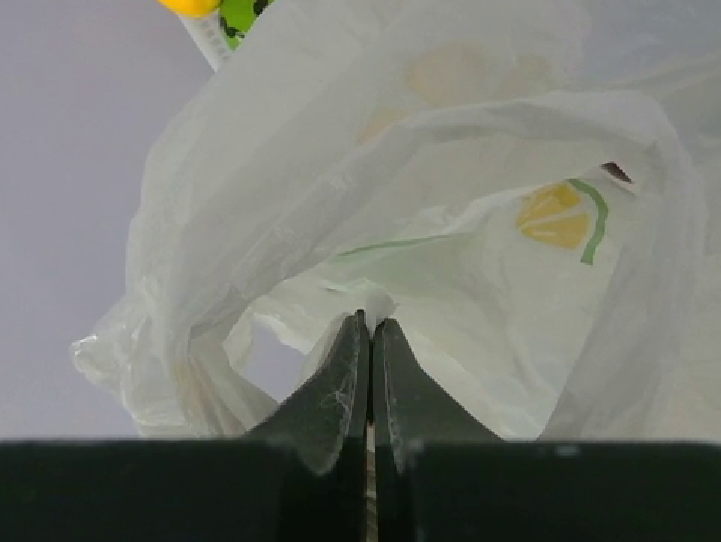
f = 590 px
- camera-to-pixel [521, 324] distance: 22 centimeters
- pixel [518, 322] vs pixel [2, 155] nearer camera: pixel [518, 322]
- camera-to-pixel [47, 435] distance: 71 centimeters
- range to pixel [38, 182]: 68 centimeters
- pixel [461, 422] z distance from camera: 8 centimeters
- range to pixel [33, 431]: 71 centimeters
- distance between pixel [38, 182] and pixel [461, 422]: 72 centimeters
